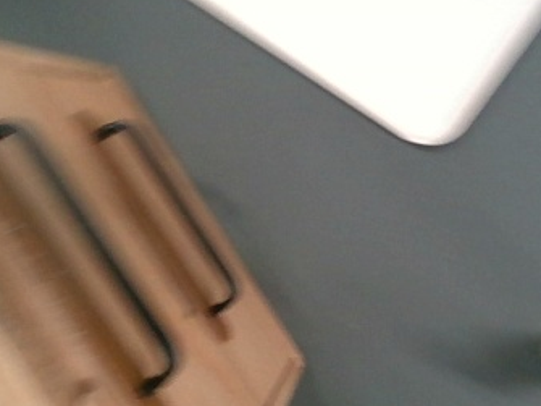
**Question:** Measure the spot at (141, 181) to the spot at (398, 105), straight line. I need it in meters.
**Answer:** roughly 0.236 meters

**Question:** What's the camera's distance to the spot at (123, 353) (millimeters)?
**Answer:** roughly 350 millimeters

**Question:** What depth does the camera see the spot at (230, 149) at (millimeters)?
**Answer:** roughly 599 millimeters

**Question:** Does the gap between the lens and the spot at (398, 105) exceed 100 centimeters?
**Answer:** no

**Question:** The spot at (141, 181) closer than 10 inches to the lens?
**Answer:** no

